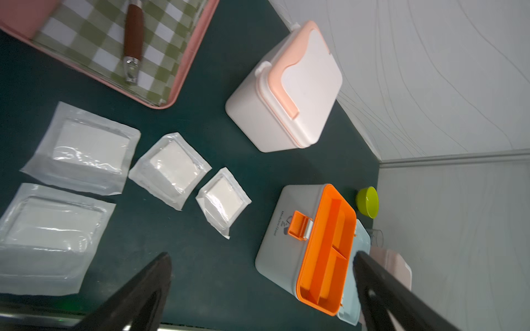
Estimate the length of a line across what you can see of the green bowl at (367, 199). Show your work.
Actual span ≈ 12.3 cm
Edges: (363, 188), (372, 218)
Span in the image = √((372 − 363)² + (218 − 188)²) = 31 px
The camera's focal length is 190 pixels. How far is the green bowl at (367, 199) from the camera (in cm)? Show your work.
Depth = focal length × actual span / span in the image = 190 × 12.3 / 31 = 75.4 cm
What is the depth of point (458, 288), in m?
0.598
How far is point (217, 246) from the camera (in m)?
0.362
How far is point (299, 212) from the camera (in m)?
0.367
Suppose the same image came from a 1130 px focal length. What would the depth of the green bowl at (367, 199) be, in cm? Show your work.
Depth = focal length × actual span / span in the image = 1130 × 12.3 / 31 = 448.4 cm
